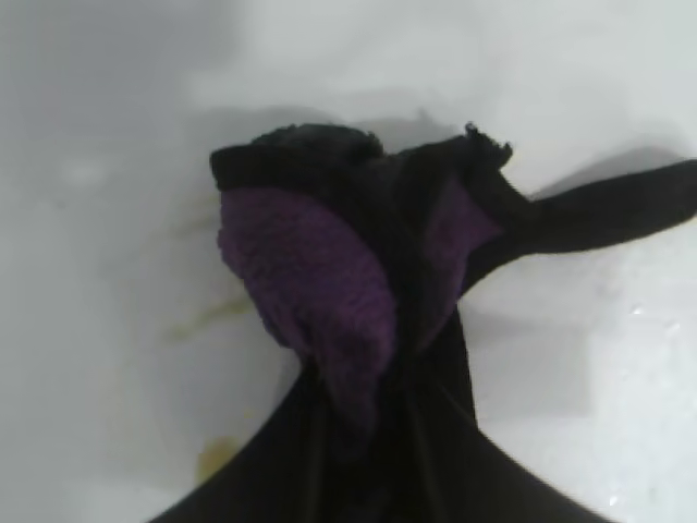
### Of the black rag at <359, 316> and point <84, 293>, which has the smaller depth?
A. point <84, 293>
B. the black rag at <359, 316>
B

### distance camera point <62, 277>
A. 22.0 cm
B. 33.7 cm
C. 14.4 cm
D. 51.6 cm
C

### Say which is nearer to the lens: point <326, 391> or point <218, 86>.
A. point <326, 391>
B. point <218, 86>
A

